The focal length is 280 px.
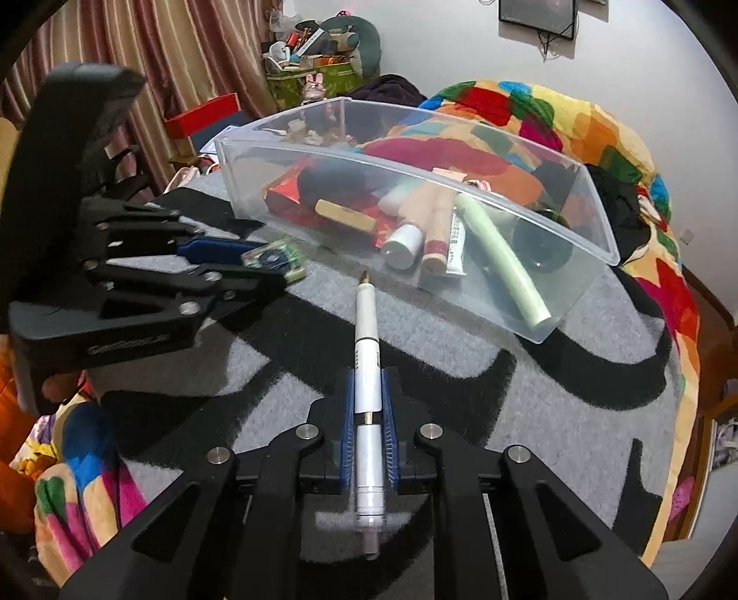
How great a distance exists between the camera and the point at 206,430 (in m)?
0.110

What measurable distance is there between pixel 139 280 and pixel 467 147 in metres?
0.268

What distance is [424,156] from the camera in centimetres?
25.3

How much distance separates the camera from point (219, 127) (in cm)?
86.4

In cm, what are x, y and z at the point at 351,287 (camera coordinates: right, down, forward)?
(-0.7, -1.1, 17.1)

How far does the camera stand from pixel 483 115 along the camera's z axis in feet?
1.884

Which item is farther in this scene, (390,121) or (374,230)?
(390,121)

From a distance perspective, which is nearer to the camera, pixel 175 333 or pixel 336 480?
pixel 336 480

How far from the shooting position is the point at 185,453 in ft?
0.331

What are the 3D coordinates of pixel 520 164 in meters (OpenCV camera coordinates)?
(0.141, -0.127, 0.204)

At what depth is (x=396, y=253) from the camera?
159 mm

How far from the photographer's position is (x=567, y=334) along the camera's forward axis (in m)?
0.148

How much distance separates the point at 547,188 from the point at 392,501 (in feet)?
0.873

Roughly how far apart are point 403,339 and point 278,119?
0.209 m

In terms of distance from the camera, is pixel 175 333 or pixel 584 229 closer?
pixel 175 333

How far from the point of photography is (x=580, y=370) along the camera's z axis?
13.1 cm

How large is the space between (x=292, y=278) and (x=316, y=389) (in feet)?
0.239
